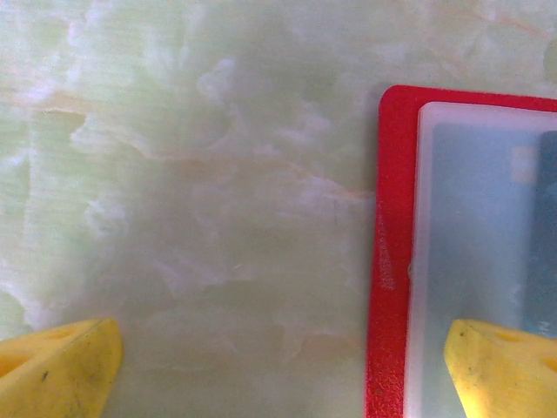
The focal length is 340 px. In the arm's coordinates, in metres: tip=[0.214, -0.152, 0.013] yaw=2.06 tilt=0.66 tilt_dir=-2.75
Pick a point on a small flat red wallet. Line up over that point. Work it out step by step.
Small flat red wallet: at (387, 261)
Going straight down, the gripper lands at: (281, 314)
Error right in the picture ≈ 0.031 m
Error up in the picture ≈ 0.015 m
Picture right, in the arm's axes = (cos(yaw), sin(yaw)) = (cos(2.06), sin(2.06)) = (-0.470, 0.883)
Picture up, in the arm's axes = (-sin(yaw), cos(yaw)) = (-0.883, -0.470)
Move = error right × picture right + error up × picture up = 0.031 × (-0.470, 0.883) + 0.015 × (-0.883, -0.470) = (-0.028, 0.020) m
Target = tip + move = (0.214, -0.152) + (-0.028, 0.020) = (0.186, -0.132) m
Length of the move = √((-0.028)² + 0.020²) = 0.034 m
Lined up before moving (within 0.02 m)? 0.034 ≥ 0.02, so no
